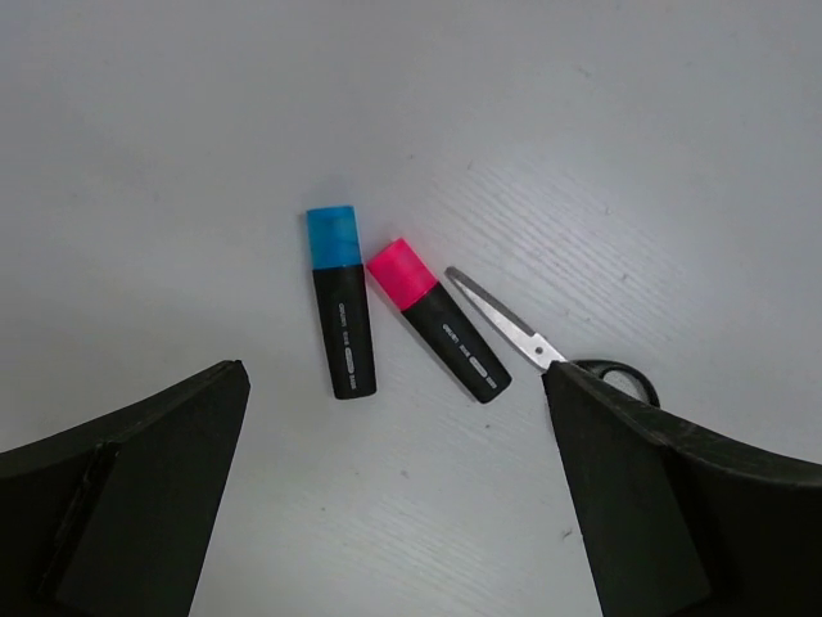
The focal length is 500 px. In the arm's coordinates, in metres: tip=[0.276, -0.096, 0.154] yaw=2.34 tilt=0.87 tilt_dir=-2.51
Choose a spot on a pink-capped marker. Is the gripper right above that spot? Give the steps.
Pink-capped marker: pixel (401, 273)
Going straight down, the gripper lands at: (369, 339)
Error right in the image ≈ 0.016 m
Error up in the image ≈ 0.036 m
Image right, in the arm's axes = (cos(yaw), sin(yaw)) = (cos(2.34), sin(2.34)) = (-0.696, 0.718)
Image up, in the arm's axes = (-sin(yaw), cos(yaw)) = (-0.718, -0.696)
Move = error right × image right + error up × image up = 0.016 × (-0.696, 0.718) + 0.036 × (-0.718, -0.696) = (-0.037, -0.014) m
New position = tip + move = (0.276, -0.096) + (-0.037, -0.014) = (0.239, -0.110) m
Length of the move = √((-0.037)² + (-0.014)²) = 0.040 m
Lined up (within 0.02 m)? 0.040 ≥ 0.02, so no
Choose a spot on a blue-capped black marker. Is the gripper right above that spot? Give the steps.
Blue-capped black marker: pixel (332, 225)
Going straight down, the gripper lands at: (369, 339)
Error right in the image ≈ -0.020 m
Error up in the image ≈ 0.060 m
Image right, in the arm's axes = (cos(yaw), sin(yaw)) = (cos(2.34), sin(2.34)) = (-0.696, 0.718)
Image up, in the arm's axes = (-sin(yaw), cos(yaw)) = (-0.718, -0.696)
Move = error right × image right + error up × image up = -0.020 × (-0.696, 0.718) + 0.060 × (-0.718, -0.696) = (-0.029, -0.056) m
New position = tip + move = (0.276, -0.096) + (-0.029, -0.056) = (0.247, -0.152) m
Length of the move = √((-0.029)² + (-0.056)²) = 0.063 m
Lined up (within 0.02 m)? 0.063 ≥ 0.02, so no
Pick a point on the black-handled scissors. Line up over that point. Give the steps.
Black-handled scissors: pixel (520, 334)
Going straight down, the gripper lands at: (369, 339)
Error right in the image ≈ 0.088 m
Error up in the image ≈ 0.000 m
Image right, in the arm's axes = (cos(yaw), sin(yaw)) = (cos(2.34), sin(2.34)) = (-0.696, 0.718)
Image up, in the arm's axes = (-sin(yaw), cos(yaw)) = (-0.718, -0.696)
Move = error right × image right + error up × image up = 0.088 × (-0.696, 0.718) + 0.000 × (-0.718, -0.696) = (-0.061, 0.063) m
New position = tip + move = (0.276, -0.096) + (-0.061, 0.063) = (0.215, -0.033) m
Length of the move = √((-0.061)² + 0.063²) = 0.088 m
Lined up already (within 0.02 m)? 0.088 ≥ 0.02, so no
